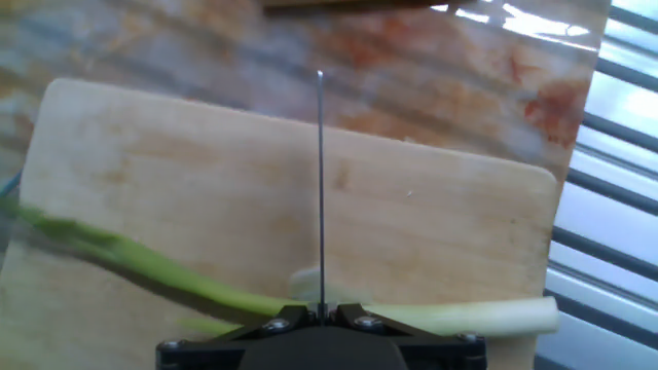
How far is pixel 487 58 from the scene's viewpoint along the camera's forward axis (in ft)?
1.046

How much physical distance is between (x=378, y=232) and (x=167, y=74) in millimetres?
183

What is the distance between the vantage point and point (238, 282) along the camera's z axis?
0.285 metres

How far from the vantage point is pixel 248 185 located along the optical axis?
29.4 centimetres

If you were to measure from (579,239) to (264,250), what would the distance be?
20.0 cm

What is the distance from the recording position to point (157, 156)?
0.980 ft

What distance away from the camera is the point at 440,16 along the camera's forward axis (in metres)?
0.325

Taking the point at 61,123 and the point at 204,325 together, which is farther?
the point at 61,123

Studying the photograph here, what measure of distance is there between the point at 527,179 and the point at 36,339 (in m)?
0.318

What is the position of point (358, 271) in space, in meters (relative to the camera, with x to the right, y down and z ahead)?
(0.016, 0.056, 0.283)

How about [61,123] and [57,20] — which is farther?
[57,20]

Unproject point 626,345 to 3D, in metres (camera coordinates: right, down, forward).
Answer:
(0.182, 0.102, 0.288)

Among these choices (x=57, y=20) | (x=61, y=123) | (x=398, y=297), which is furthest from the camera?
(x=57, y=20)

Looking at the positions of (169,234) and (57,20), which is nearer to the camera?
(169,234)

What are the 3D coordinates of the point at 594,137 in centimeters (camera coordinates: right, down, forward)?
(17.4, -2.9, 30.9)

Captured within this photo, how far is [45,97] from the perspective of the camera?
309 mm

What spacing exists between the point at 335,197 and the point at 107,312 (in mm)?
156

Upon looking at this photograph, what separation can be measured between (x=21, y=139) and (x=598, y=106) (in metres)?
0.393

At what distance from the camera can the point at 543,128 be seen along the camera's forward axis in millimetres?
310

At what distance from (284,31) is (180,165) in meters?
0.118

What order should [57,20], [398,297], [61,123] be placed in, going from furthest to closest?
[57,20] → [61,123] → [398,297]

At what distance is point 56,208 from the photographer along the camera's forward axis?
0.972 feet

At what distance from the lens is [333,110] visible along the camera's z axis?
31.7 centimetres
